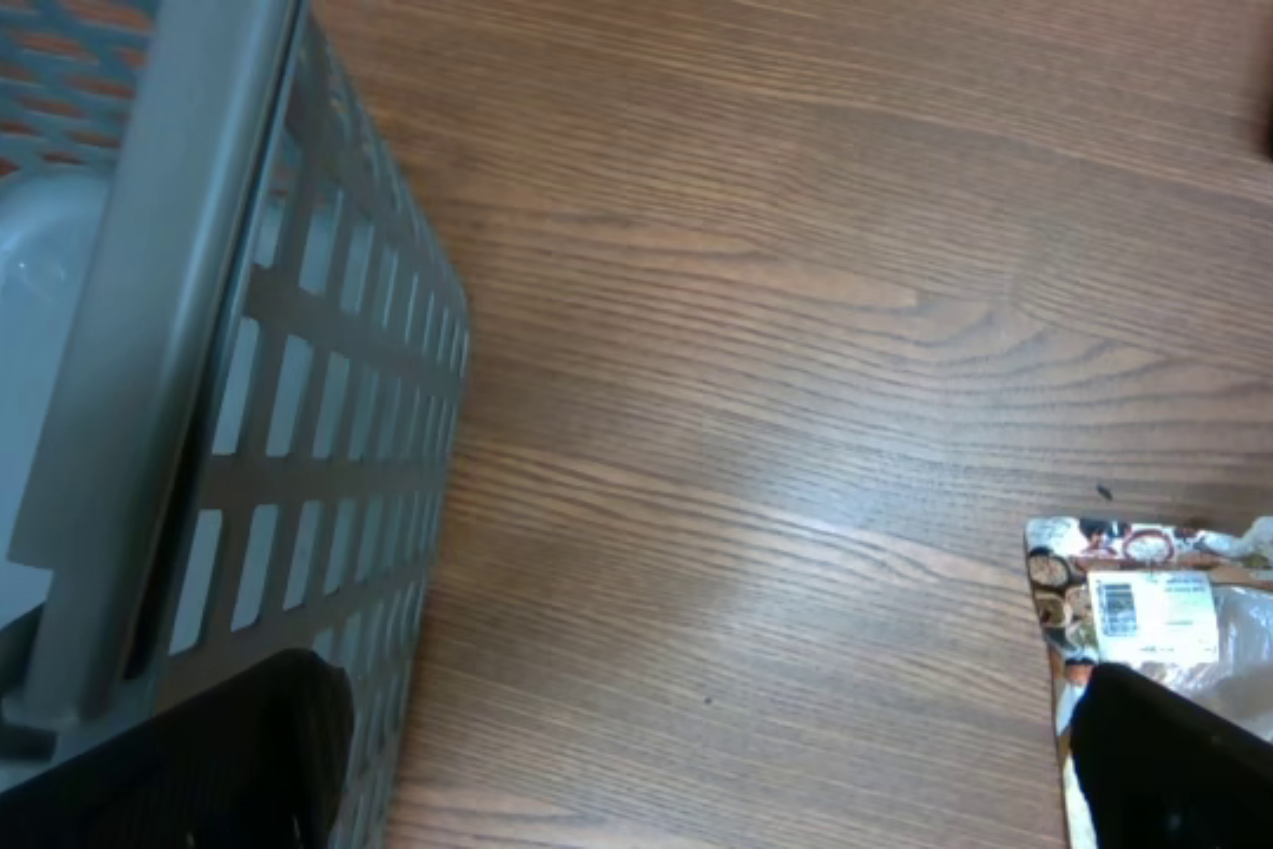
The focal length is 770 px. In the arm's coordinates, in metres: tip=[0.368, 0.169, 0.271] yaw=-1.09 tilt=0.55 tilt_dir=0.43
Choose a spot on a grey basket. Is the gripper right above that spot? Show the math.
Grey basket: at (208, 303)
Where the gripper would land: (685, 553)
Gap right in the image ≈ -0.067 m
Gap up in the image ≈ 0.051 m
Image right, in the arm's axes = (cos(yaw), sin(yaw)) = (cos(-1.09), sin(-1.09)) = (0.462, -0.887)
Image up, in the arm's axes = (-sin(yaw), cos(yaw)) = (0.887, 0.462)
Move = gap right * image right + gap up * image up = -0.067 * (0.462, -0.887) + 0.051 * (0.887, 0.462) = (0.014, 0.083) m
Goal = tip + move = (0.368, 0.169) + (0.014, 0.083) = (0.382, 0.252) m
Length of the move = sqrt(0.014^2 + 0.083^2) = 0.084 m
Lined up (within 0.02 m)? 0.084 >= 0.02, so no
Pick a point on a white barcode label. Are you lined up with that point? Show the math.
White barcode label: at (1156, 609)
Where the gripper would land: (685, 553)
Gap right in the image ≈ 0.231 m
Gap up in the image ≈ -0.026 m
Image right, in the arm's axes = (cos(yaw), sin(yaw)) = (cos(-1.09), sin(-1.09)) = (0.462, -0.887)
Image up, in the arm's axes = (-sin(yaw), cos(yaw)) = (0.887, 0.462)
Move = gap right * image right + gap up * image up = 0.231 * (0.462, -0.887) + (-0.026) * (0.887, 0.462) = (0.084, -0.217) m
Goal = tip + move = (0.368, 0.169) + (0.084, -0.217) = (0.452, -0.048) m
Length of the move = sqrt(0.084^2 + (-0.217)^2) = 0.233 m
Lined up (within 0.02 m)? 0.233 >= 0.02, so no
